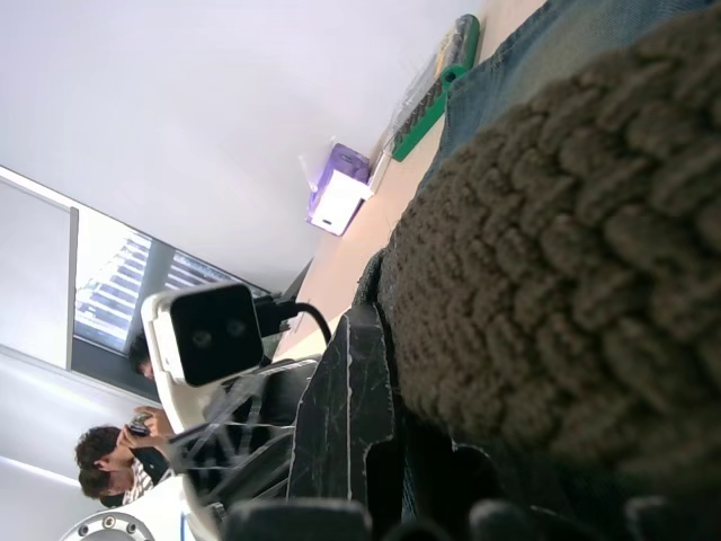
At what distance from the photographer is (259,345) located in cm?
19.4

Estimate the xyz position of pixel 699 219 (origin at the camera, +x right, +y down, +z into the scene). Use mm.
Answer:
(32, -5, 42)

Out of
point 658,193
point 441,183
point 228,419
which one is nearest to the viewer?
point 658,193

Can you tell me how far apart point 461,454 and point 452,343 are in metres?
0.017

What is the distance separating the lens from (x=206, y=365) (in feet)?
0.586

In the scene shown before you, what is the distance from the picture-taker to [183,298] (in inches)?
7.10

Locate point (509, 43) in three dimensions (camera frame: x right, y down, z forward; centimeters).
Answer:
(12.7, -19.9, 37.6)

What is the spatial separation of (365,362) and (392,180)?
1.712 ft

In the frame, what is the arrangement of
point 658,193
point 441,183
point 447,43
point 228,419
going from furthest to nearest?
point 447,43, point 228,419, point 441,183, point 658,193

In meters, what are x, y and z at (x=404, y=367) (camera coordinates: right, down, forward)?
(0.006, 0.013, 0.064)

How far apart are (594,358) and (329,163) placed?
2.180ft

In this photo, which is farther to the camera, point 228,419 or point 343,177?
point 343,177

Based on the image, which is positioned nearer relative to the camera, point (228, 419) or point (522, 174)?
point (522, 174)

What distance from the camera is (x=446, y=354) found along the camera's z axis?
5.7cm

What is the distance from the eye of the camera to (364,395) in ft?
0.206

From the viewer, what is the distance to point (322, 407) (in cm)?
6.5

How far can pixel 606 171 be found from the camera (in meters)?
0.048

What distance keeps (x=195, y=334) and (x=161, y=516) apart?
8.6 cm

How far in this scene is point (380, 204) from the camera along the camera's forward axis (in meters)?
0.575

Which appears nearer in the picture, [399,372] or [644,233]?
[644,233]

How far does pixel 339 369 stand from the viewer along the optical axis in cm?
6.8
